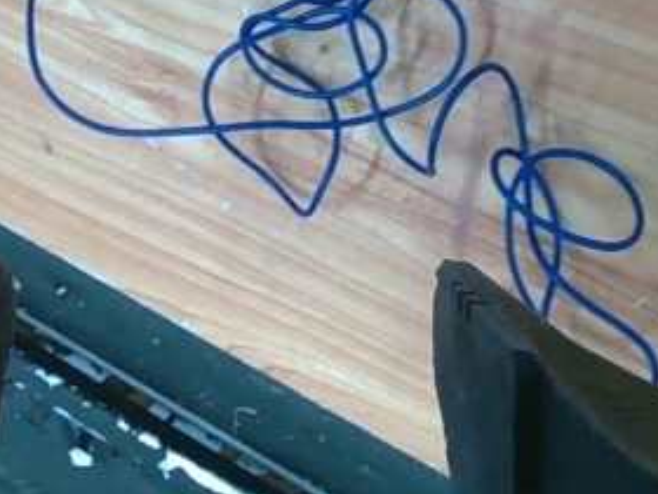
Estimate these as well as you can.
Work out how far the point at 494,410 is from the camera's viewpoint. Round it. Say it as you would aloud.
Eleven centimetres
How far does the camera sit from the point at 271,201? Round it. Say it as you would aloud.
Twenty-seven centimetres
Say whether the point at 31,339 sits closer to the lens than the point at 212,41 does. Yes or no?
No
Which is nearest the camera out of the point at 102,123 and the point at 529,132?
The point at 529,132
How far is the point at 612,107 from me, looking through this camera? Round it. Say it as you would aloud.
Twenty-two centimetres
